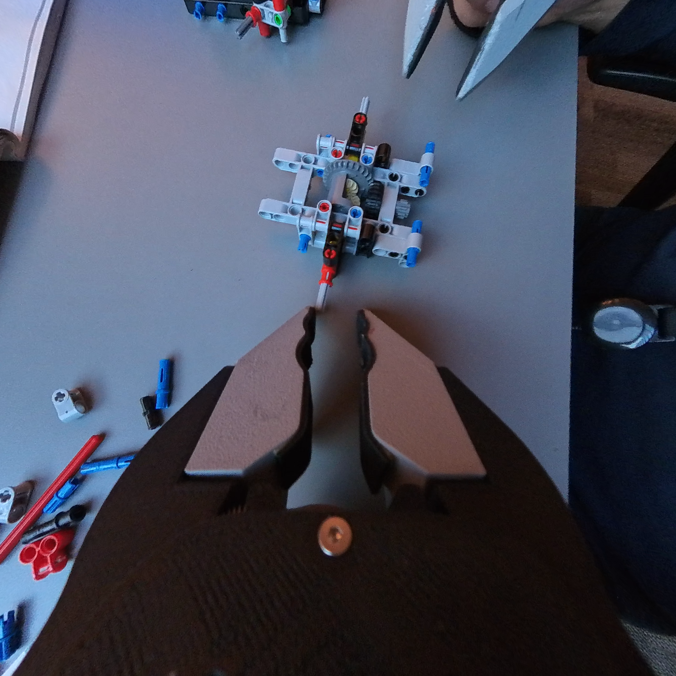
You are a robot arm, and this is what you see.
Q: Is pixel column 396, row 465 further back in the scene than pixel column 664, row 470? (yes/no)
A: No
Q: How far is pixel column 308, row 235 from me, looking through this camera? I need it in centimetres.
A: Approximately 15.1 cm
Q: How far away from the viewer does pixel column 578, row 287 sit? I need it in centimetres.
A: Approximately 21.7 cm
Q: How far does pixel column 670, row 554 lie from the point of view of this shot? I need it in centimetres.
A: Approximately 17.4 cm
Q: Let me know the depth of pixel column 224, row 187. I need it in centimetres.
A: Approximately 17.2 cm
